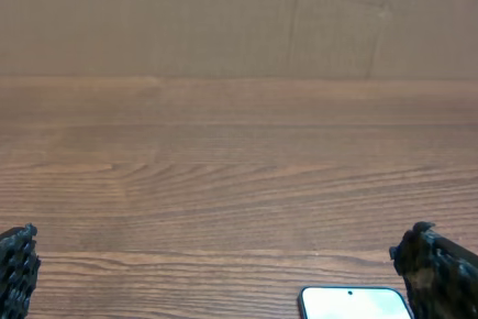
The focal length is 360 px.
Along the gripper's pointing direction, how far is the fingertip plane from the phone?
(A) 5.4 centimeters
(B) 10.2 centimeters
B
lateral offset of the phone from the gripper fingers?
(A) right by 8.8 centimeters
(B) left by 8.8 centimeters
A
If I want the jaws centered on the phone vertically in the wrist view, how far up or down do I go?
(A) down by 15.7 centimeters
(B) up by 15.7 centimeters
A
